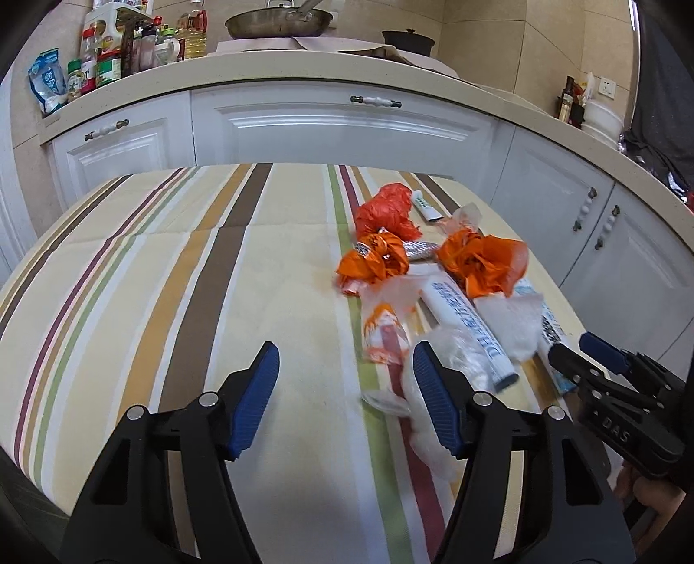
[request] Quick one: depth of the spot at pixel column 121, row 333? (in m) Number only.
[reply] 0.149
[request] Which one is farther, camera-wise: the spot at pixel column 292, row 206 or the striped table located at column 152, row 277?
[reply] spot at pixel column 292, row 206
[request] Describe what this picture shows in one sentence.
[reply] Black robot grippers with blue fingertips are held over a table in a kitchen, with crumpled plastic bags and tube-like packages gathered on its right side and a counter with cookware and bottles behind.
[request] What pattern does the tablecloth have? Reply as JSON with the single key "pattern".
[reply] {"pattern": "stripes"}
